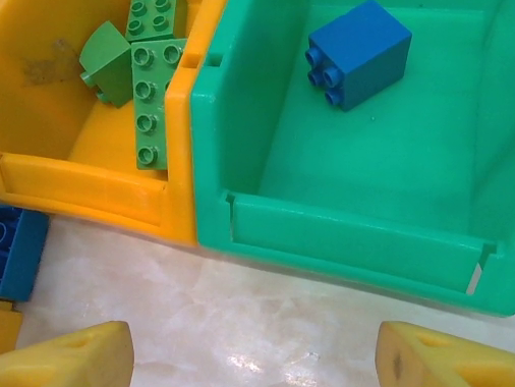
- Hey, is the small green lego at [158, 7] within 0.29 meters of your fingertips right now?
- Yes
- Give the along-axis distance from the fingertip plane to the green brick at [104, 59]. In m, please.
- Around 0.165 meters to go.
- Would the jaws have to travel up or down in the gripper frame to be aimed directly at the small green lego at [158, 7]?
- Go up.
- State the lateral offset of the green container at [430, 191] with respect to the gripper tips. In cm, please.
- Roughly 8.3 centimeters right.
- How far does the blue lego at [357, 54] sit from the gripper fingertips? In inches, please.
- It's 5.8 inches.
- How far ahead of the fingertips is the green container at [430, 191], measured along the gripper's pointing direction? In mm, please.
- That'd be 99 millimeters.
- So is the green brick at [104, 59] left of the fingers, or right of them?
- Hmm, left.
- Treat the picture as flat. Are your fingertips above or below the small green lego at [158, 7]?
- In the picture, the fingertips are below the small green lego at [158, 7].
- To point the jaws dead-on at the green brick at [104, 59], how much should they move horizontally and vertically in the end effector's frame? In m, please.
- The gripper should go 0.083 meters left and 0.041 meters up.
